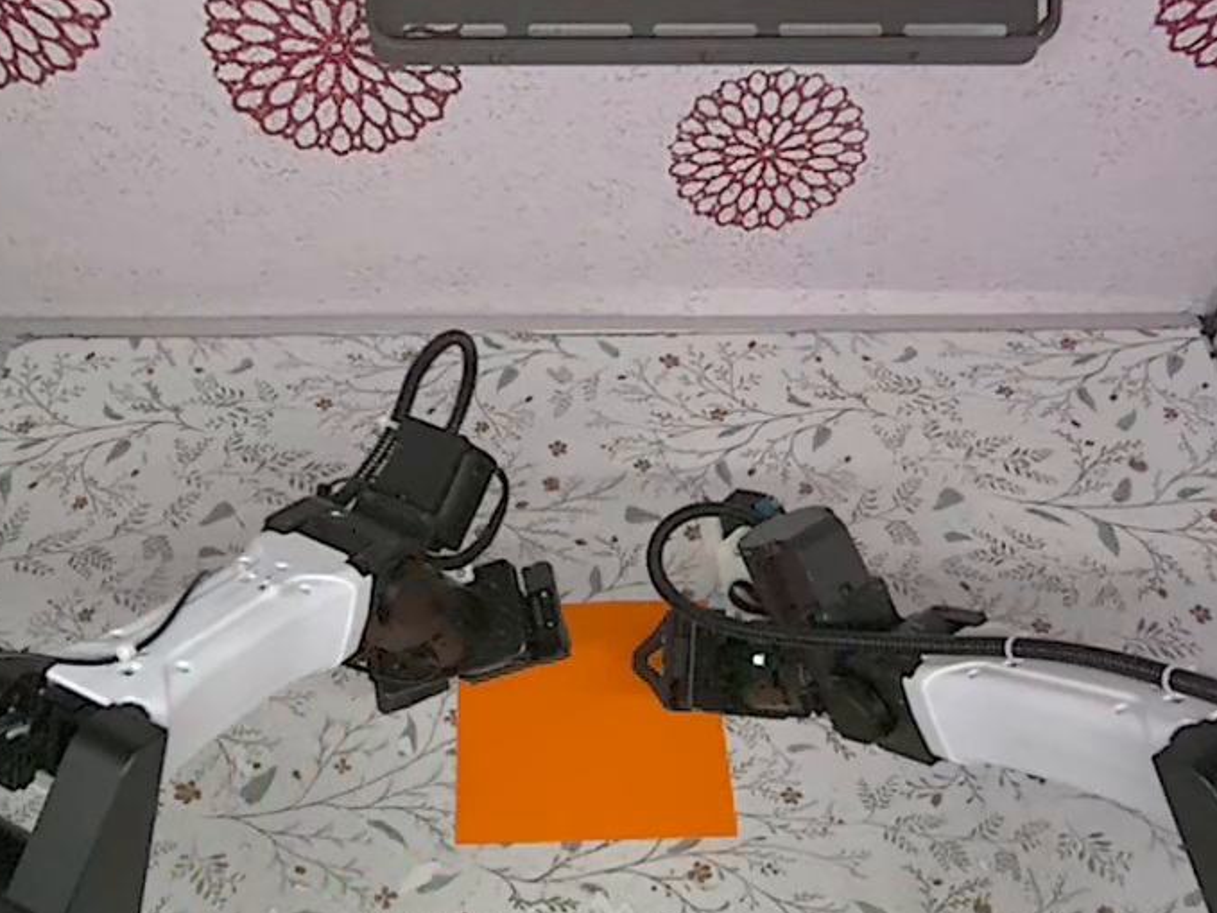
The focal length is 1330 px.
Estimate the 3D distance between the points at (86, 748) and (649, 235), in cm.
83.7
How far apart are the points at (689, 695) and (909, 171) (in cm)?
56.4
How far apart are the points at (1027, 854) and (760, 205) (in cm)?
58.8
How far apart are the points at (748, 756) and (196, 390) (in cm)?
58.2
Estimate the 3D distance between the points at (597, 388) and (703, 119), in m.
0.250
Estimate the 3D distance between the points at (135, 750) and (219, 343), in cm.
79.2
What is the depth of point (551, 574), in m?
0.869
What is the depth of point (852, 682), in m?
0.717
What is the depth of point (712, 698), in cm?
85.6
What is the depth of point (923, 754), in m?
0.691
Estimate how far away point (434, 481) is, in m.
0.755
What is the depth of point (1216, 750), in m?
0.501
